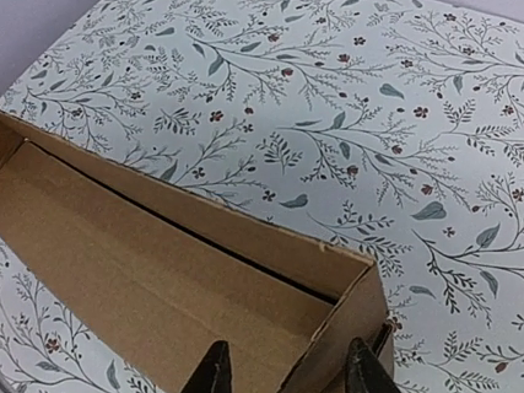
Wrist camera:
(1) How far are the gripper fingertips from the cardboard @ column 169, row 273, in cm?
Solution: 8.3 centimetres.
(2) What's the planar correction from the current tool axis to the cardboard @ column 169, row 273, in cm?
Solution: 4.7 centimetres left, then 3.0 centimetres down.
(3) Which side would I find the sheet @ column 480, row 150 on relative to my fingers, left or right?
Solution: Right.
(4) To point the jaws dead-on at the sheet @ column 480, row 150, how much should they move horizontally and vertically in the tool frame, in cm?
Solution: 21.1 centimetres right, then 9.3 centimetres down.
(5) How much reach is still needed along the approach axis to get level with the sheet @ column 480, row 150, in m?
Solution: 0.306 metres.
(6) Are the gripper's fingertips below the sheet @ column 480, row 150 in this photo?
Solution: Yes.
